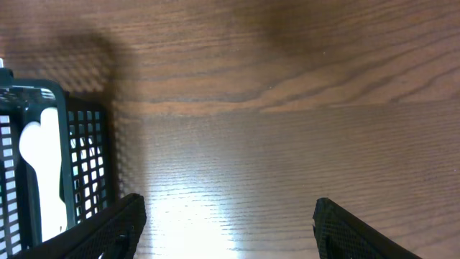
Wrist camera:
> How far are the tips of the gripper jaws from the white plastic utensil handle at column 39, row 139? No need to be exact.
27 centimetres
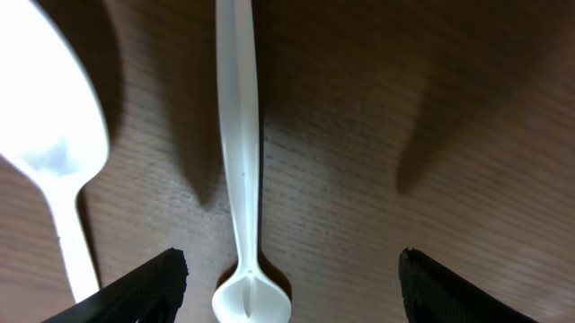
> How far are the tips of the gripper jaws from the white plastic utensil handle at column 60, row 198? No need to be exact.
9 centimetres
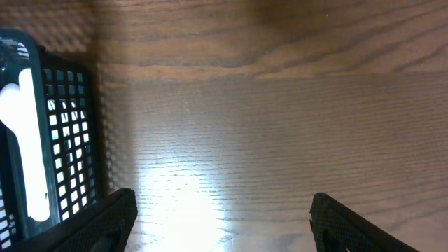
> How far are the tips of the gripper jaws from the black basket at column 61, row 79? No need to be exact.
19 centimetres
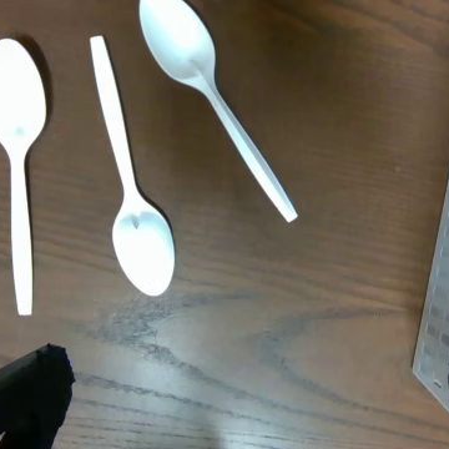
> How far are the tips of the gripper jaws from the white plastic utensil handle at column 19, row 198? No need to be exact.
22 centimetres
